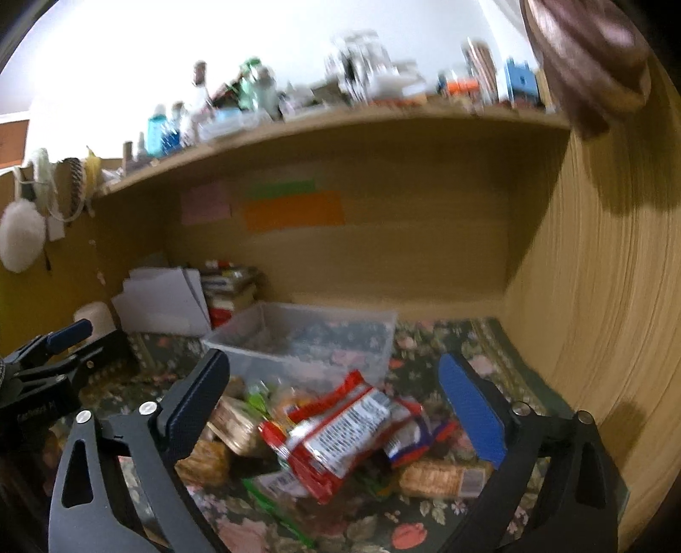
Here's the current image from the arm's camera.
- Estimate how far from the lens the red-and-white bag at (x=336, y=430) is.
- About 0.181 m
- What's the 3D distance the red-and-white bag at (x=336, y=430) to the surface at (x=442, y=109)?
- About 0.300 m
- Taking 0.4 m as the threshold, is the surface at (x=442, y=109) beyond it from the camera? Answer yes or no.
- No
